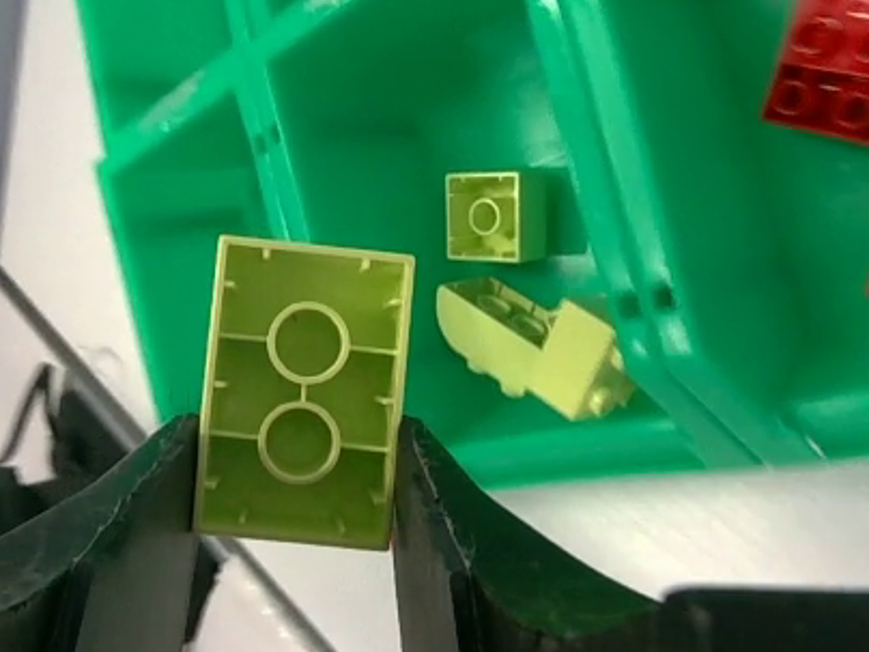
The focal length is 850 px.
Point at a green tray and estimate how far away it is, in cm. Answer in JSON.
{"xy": [422, 1], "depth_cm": 27.0}
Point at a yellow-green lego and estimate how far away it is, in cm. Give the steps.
Pixel: (312, 319)
Edges: (290, 539), (317, 245)
Apparent size = sqrt((317 - 290)^2 + (539 - 245)^2) = 295 px
Actual size: about 4.8 cm
Distance from the camera = focal length * actual size / apparent size = 850 * 4.8 / 295 = 13.8 cm
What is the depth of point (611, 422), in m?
0.262
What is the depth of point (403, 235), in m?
0.323
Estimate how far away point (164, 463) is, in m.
0.116
